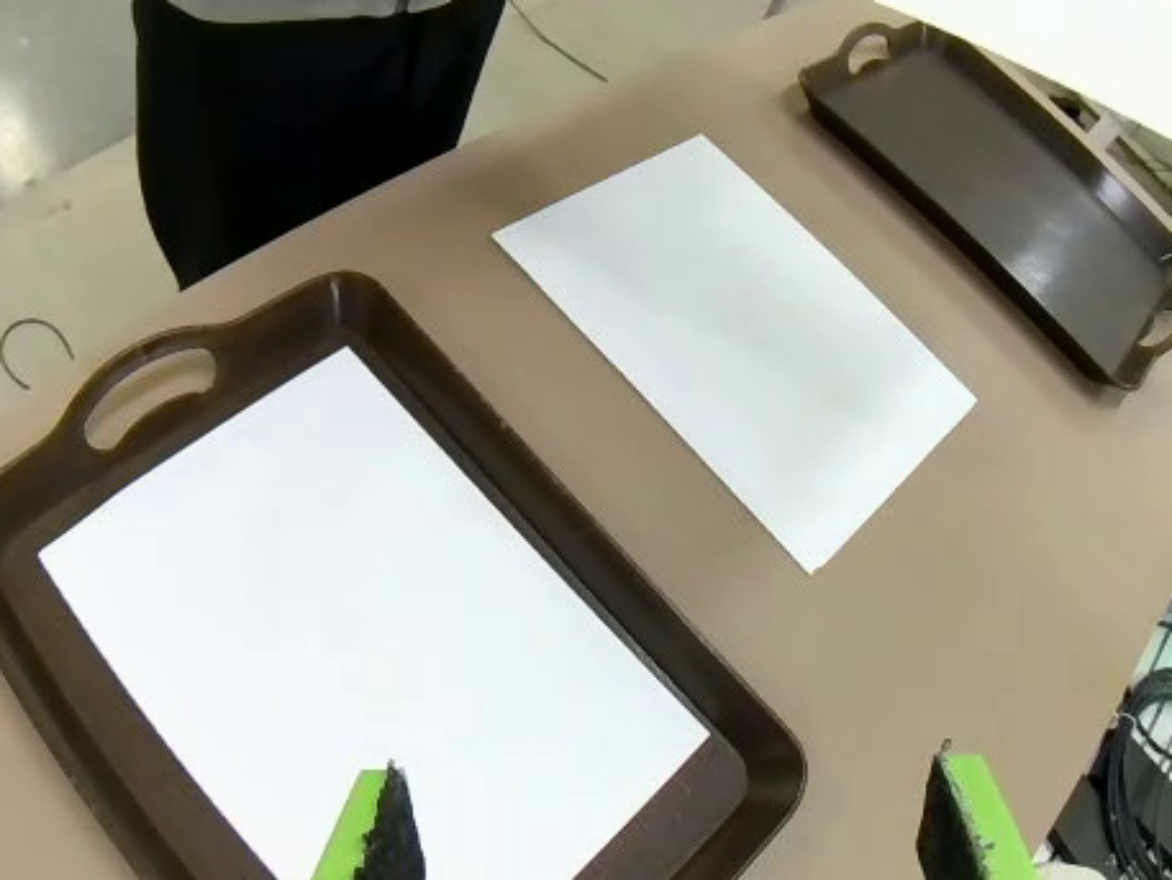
Give me the longest visible dimension of the sheet at column 747, row 334. I need it in inches. 11.4
From the camera, how far is the tray at column 1027, row 203? I need it in inches. 31.1
What distance separates the sheet at column 747, row 334 from the camera? I need it in inches. 24.1
I need the actual distance from the sheet at column 747, row 334 to the tray at column 1027, row 203, not the on-screen one. I need it in inches. 14.9
